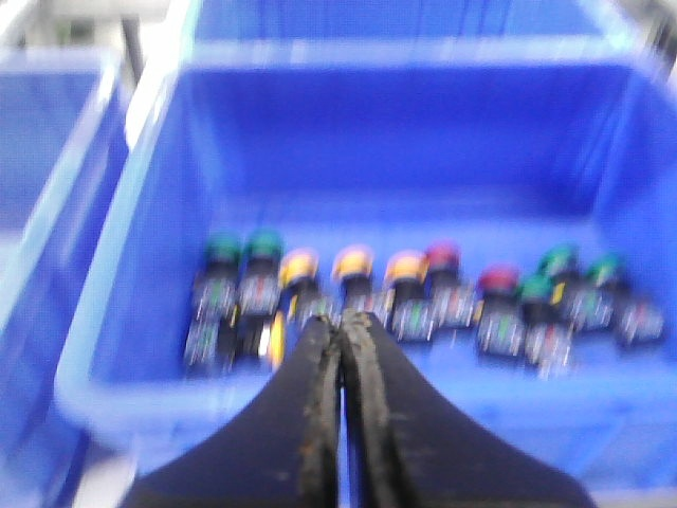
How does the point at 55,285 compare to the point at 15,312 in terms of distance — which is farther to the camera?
the point at 55,285

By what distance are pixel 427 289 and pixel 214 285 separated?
0.187m

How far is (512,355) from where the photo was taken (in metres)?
0.418

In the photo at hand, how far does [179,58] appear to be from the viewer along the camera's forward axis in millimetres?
456

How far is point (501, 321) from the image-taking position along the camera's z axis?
42.9cm

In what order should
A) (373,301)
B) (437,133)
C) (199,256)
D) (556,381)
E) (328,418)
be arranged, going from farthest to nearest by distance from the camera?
1. (437,133)
2. (199,256)
3. (373,301)
4. (556,381)
5. (328,418)

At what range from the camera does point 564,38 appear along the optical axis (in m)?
0.587

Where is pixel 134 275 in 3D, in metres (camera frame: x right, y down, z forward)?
(-0.126, 0.028, 0.321)

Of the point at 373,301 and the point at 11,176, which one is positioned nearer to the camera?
the point at 373,301

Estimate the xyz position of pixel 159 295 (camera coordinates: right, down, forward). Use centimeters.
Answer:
(-12.6, 4.6, 36.5)

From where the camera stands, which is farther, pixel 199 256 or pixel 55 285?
pixel 199 256

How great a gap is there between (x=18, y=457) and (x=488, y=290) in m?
0.362

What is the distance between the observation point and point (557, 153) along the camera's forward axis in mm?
541

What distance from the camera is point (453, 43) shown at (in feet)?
2.564

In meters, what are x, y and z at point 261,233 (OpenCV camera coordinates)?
(-0.080, 0.003, 0.531)

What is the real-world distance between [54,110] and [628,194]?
1.735 feet

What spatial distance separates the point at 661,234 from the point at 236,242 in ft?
1.215

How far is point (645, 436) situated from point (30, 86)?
0.534m

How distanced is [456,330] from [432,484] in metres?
0.402

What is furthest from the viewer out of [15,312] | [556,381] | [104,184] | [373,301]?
[373,301]

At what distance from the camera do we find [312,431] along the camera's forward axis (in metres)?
0.072

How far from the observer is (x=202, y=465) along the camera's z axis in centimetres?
6.1

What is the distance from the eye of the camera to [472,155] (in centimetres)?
53.6
